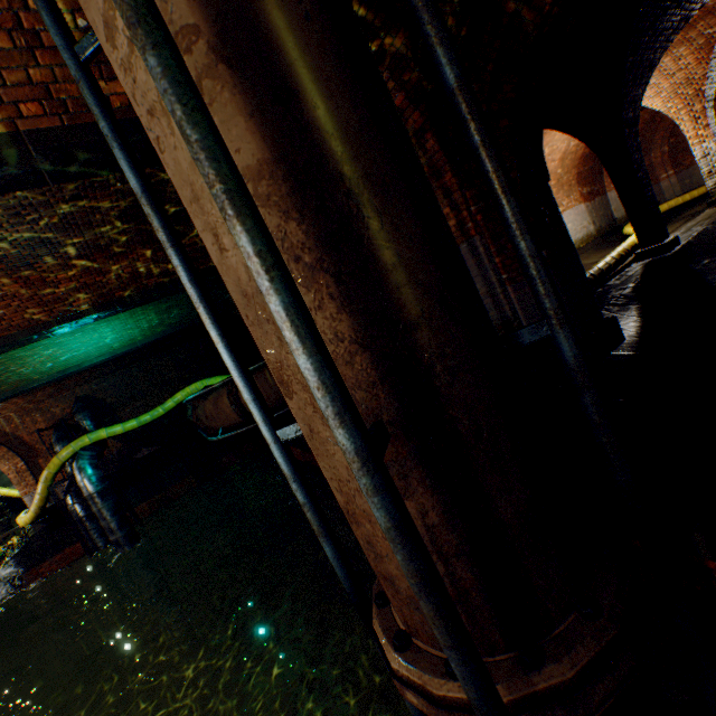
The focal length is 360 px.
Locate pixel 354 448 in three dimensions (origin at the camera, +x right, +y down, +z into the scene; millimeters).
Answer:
(-11, 250, 996)

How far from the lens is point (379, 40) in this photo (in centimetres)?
377

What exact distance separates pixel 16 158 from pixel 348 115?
10.8 ft

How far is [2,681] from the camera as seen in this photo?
11.3 meters

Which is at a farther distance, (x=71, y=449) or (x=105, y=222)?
(x=71, y=449)

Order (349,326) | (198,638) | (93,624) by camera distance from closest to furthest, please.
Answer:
(349,326) → (198,638) → (93,624)

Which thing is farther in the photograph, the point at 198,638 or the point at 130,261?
the point at 198,638

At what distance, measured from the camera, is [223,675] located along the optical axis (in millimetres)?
10078

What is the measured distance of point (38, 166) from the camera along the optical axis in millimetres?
3061

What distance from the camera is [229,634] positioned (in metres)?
11.4

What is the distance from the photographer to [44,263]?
5.41 metres

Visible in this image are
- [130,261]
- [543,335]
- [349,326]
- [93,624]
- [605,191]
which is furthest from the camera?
[605,191]

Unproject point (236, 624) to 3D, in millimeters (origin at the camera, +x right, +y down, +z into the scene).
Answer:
(-3957, 8699, 11672)

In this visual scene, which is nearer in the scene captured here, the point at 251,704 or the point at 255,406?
the point at 255,406

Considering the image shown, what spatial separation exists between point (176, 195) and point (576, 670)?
6.37m

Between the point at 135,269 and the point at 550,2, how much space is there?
23.5 feet

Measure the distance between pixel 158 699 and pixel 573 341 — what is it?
14.8 metres

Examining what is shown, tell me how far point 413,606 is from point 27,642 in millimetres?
17111

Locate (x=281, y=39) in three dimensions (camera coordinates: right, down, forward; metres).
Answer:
(-0.25, -1.02, 1.15)

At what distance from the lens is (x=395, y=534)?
1024 millimetres

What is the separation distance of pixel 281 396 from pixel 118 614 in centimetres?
1197

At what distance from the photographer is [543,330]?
1.55 meters

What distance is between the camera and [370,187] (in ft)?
4.01
